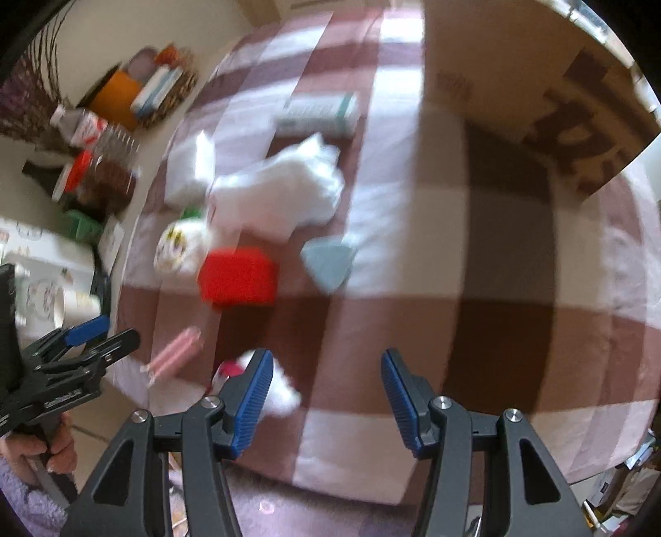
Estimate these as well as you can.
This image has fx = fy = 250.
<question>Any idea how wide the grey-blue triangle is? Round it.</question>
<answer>Width-wise, the grey-blue triangle comes in at 0.04 m.</answer>
